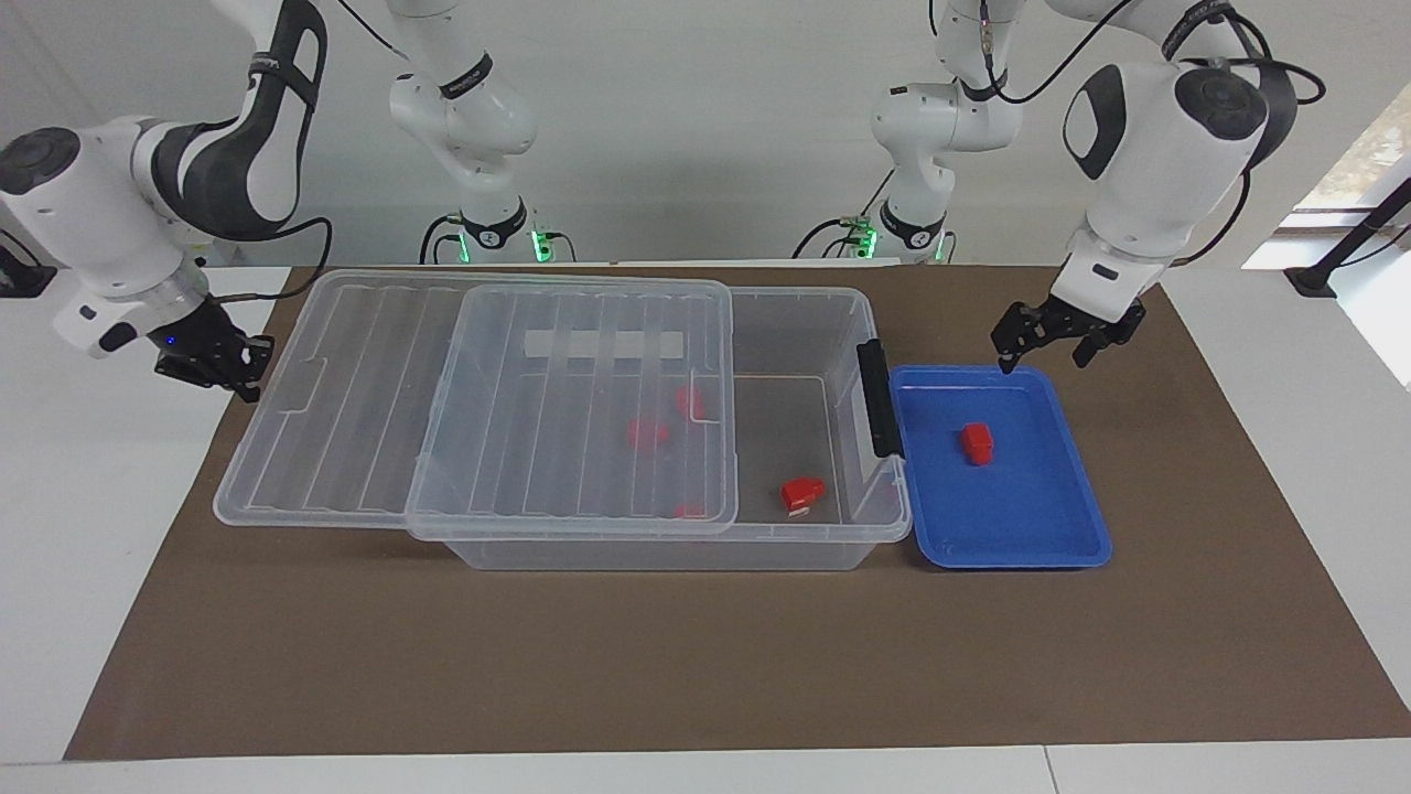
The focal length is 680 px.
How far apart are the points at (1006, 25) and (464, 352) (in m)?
0.898
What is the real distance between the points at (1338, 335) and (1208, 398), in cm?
33.5
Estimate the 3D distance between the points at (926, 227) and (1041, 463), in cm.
52.0
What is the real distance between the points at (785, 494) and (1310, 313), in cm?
105.4
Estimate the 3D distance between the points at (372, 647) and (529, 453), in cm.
32.4
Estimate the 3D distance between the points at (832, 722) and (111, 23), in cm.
194.5
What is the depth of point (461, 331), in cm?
92.1
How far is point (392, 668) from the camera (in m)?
0.830
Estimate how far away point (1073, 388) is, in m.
1.097
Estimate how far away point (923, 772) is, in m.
0.773
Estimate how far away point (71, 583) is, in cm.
88.0
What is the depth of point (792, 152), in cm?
177.9
